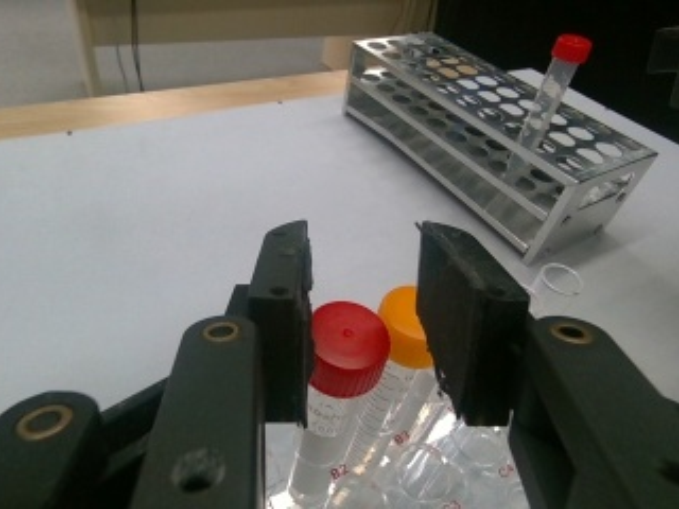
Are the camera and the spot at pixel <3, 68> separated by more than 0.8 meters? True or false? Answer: true
